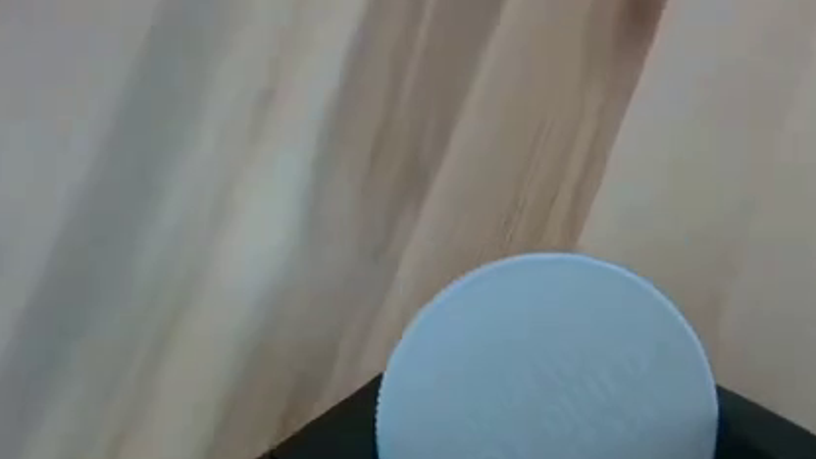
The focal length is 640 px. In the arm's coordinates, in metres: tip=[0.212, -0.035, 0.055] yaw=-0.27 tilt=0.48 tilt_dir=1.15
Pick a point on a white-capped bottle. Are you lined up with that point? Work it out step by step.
White-capped bottle: pixel (548, 446)
Going straight down, the gripper lands at: (529, 401)
Gap right in the image ≈ -0.003 m
Gap up in the image ≈ -0.004 m
Image right, in the arm's axes = (cos(yaw), sin(yaw)) = (cos(-0.27), sin(-0.27)) = (0.964, -0.267)
Image up, in the arm's axes = (-sin(yaw), cos(yaw)) = (0.267, 0.964)
Move = gap right × image right + gap up × image up = -0.003 × (0.964, -0.267) + (-0.004) × (0.267, 0.964) = (-0.004, -0.003) m
Goal = tip + move = (0.212, -0.035) + (-0.004, -0.003) = (0.208, -0.038) m
Distance to move = √((-0.004)² + (-0.003)²) = 0.005 m
Lined up (within 0.02 m)? 0.005 < 0.02, so yes
